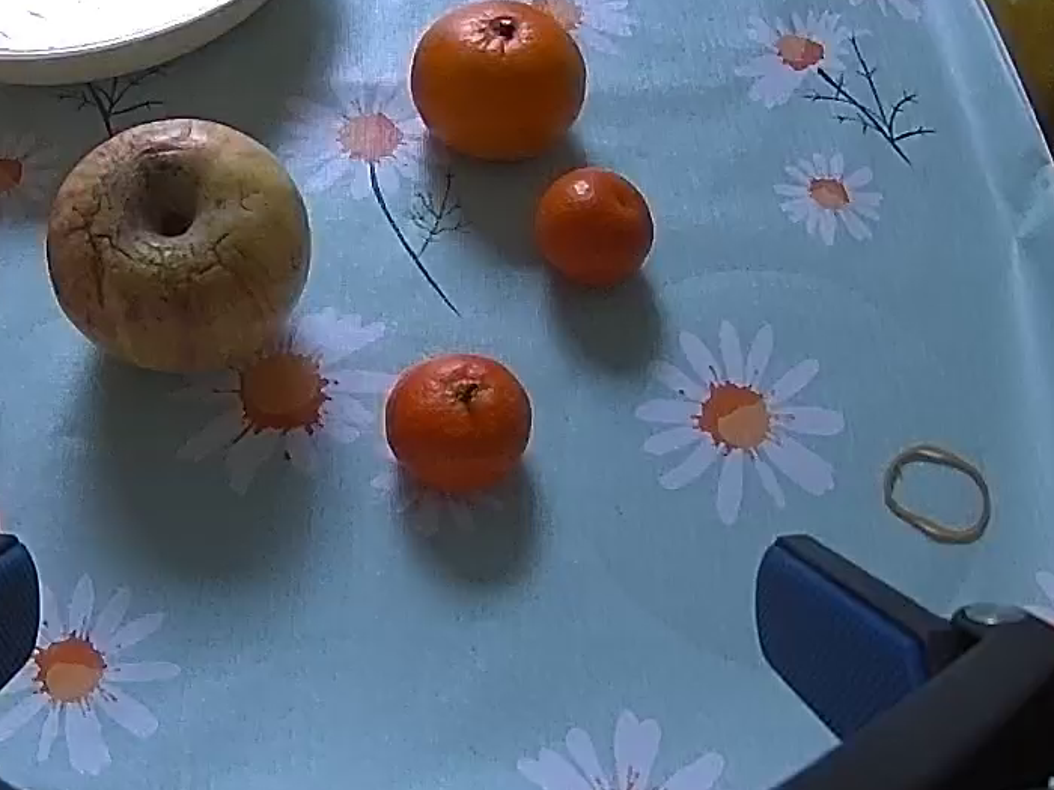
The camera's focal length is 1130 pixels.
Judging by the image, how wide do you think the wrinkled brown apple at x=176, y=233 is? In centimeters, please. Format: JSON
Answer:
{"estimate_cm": 7.2}
